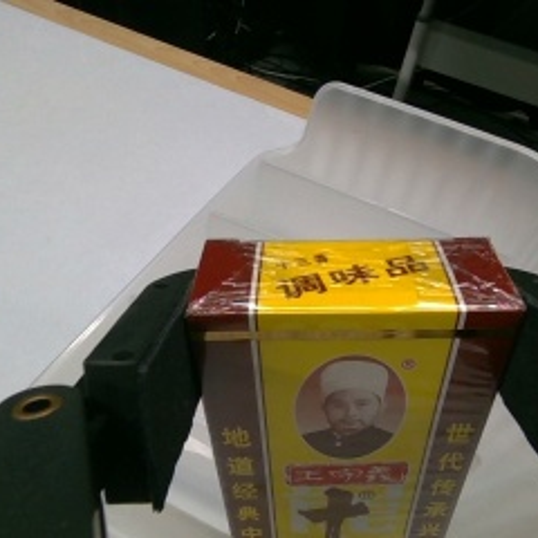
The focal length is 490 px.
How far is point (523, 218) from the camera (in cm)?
23.3
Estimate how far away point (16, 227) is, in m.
0.26
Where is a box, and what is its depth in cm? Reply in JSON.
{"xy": [355, 330], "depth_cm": 8.1}
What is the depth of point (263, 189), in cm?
23.4
